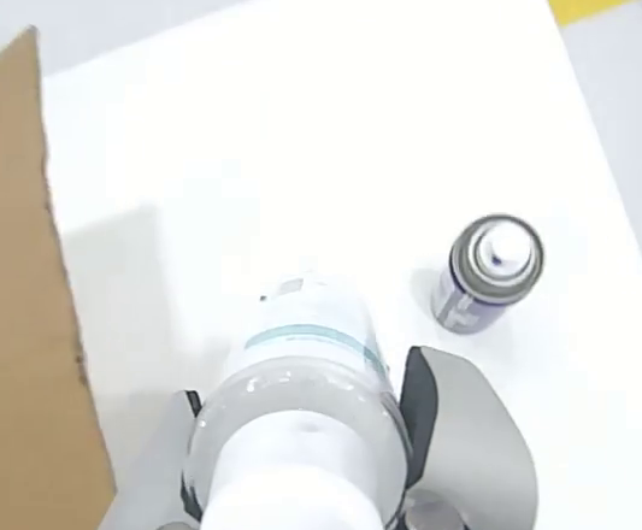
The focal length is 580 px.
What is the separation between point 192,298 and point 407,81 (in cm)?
20.6

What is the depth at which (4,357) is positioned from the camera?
205mm

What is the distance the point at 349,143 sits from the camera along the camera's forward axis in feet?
1.34

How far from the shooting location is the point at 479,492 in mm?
93

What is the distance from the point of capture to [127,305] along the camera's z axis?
0.40 metres

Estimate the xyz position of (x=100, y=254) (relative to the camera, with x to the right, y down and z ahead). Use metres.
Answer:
(-0.149, -0.004, 0.405)

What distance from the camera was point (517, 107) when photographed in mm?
404

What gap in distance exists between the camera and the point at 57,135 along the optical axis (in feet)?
1.41

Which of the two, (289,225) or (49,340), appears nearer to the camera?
(49,340)

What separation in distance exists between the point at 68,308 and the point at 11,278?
3.0 centimetres

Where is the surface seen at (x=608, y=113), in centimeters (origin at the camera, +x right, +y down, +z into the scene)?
(47.9, -24.6, 100.0)

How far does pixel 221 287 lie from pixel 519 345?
19.8cm

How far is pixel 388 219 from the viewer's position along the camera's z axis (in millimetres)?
394

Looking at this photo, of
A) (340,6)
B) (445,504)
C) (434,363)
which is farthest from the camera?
(340,6)

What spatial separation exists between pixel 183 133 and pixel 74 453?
0.918ft

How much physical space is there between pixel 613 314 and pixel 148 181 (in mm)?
321

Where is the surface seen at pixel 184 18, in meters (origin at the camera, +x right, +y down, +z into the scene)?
(-0.248, -0.443, 1.148)

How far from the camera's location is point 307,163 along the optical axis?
408 millimetres

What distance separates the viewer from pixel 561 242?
14.98 inches

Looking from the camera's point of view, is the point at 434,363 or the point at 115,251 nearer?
the point at 434,363

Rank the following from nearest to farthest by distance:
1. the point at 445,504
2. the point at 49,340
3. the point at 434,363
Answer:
the point at 445,504 → the point at 434,363 → the point at 49,340

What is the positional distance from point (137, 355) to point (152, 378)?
1.8 cm

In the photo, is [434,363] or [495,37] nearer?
[434,363]
